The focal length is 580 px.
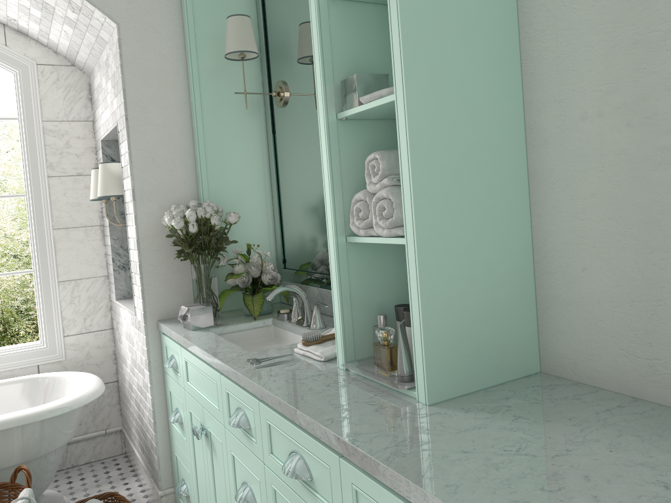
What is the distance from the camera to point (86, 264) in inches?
162

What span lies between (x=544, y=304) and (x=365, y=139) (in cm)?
79

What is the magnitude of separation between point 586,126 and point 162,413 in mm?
2640

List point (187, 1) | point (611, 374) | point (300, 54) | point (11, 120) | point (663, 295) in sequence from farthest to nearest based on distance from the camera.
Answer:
1. point (11, 120)
2. point (187, 1)
3. point (300, 54)
4. point (611, 374)
5. point (663, 295)

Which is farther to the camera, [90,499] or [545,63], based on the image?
[90,499]

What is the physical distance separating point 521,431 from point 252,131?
8.06ft

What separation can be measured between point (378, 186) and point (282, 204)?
1.62 m

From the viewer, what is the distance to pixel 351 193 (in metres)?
1.98

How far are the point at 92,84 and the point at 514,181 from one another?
330cm

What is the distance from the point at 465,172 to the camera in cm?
164

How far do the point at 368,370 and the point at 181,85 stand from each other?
2093mm

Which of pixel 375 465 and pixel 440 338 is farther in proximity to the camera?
pixel 440 338

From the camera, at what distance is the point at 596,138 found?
1.55m

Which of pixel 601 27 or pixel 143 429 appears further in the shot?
pixel 143 429

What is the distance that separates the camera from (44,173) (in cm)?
399

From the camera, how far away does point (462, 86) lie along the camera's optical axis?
164cm

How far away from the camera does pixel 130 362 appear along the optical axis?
3.65 m

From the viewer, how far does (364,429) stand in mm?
1448

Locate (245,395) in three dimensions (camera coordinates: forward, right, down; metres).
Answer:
(2.02, -0.31, 0.59)

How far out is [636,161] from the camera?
1459mm

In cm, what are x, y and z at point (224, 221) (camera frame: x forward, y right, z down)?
(311, -59, -3)

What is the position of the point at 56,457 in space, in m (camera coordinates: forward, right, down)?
(3.27, -1.58, 1.30)

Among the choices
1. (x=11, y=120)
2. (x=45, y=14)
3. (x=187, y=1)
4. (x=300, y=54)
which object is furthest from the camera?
(x=11, y=120)
